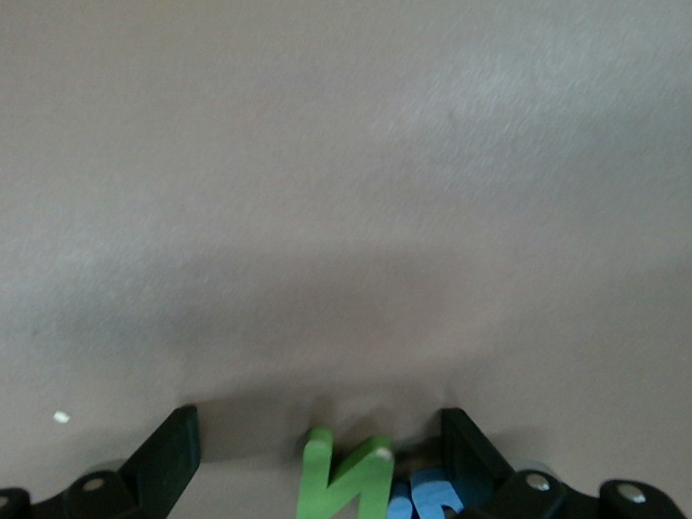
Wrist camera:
How far left/right, up/down and in/out from the fingertips is the blue letter at (427, 503) (millimetres)? Use signs: + is right and up and forward.
37, -17, -30
What's the camera's distance to the green letter at (344, 478) (millimetres)?
138
Please state the horizontal and vertical adjustment that aligns the gripper's axis with the green letter at (344, 478). [millimetres] Positive means right and up.
9, -9
